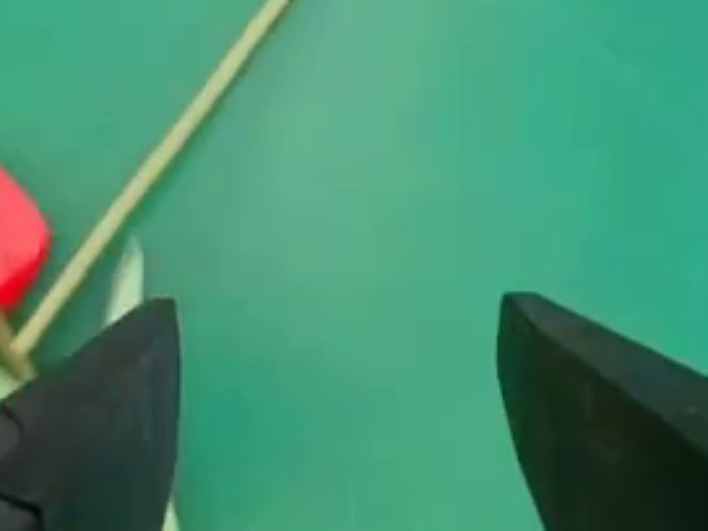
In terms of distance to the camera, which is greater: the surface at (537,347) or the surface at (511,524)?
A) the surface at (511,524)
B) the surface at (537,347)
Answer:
A
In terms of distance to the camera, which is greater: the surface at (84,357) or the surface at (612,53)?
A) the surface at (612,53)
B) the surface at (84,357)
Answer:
A
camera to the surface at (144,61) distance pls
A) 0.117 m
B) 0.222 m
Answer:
B
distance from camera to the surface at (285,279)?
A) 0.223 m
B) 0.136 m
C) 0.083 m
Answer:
A
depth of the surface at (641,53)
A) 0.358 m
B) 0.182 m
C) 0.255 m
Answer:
C
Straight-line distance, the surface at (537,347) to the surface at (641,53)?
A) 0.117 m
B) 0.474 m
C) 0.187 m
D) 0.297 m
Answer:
C
